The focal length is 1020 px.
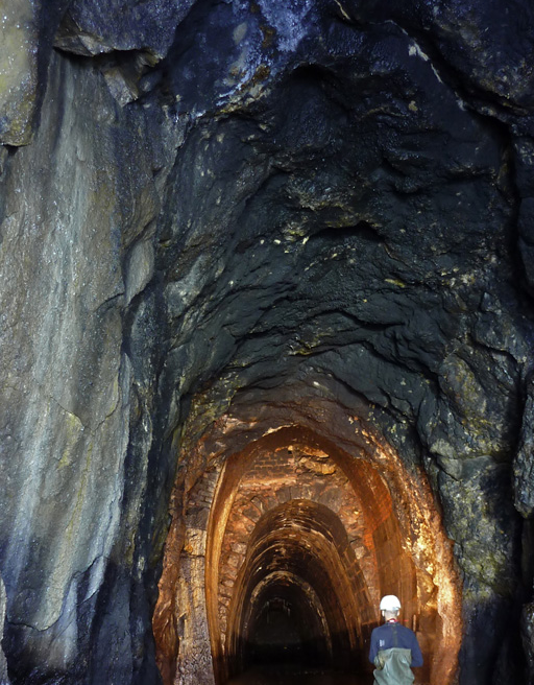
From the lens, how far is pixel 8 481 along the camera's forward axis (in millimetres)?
5939

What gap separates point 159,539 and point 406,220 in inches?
170

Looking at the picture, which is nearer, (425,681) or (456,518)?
(456,518)

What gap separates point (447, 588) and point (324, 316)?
3.92m

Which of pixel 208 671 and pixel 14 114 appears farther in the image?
pixel 208 671

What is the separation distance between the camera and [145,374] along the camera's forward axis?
8.92 m

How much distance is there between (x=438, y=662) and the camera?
13.4 meters

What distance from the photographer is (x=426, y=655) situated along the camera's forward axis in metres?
14.6

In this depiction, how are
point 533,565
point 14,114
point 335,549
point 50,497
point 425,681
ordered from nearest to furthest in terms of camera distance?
point 14,114, point 50,497, point 533,565, point 425,681, point 335,549

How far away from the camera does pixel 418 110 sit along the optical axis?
901 cm

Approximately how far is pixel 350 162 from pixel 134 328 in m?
2.87

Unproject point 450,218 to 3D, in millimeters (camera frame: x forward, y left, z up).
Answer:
(10368, -1848, 1245)

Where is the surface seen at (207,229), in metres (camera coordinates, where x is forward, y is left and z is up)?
(9.41, 0.55, 1.03)

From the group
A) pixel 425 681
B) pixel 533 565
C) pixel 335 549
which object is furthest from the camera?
pixel 335 549

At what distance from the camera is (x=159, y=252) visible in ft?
28.5

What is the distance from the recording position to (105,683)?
790 cm

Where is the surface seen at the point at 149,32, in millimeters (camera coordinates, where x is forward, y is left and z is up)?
(6971, 787, 2071)

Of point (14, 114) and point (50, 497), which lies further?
point (50, 497)

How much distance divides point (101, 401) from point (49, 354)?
89 cm

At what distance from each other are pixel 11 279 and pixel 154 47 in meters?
2.16

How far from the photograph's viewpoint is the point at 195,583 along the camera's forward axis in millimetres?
15419

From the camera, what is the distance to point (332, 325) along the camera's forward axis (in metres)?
12.6

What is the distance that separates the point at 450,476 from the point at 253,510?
7.45 m
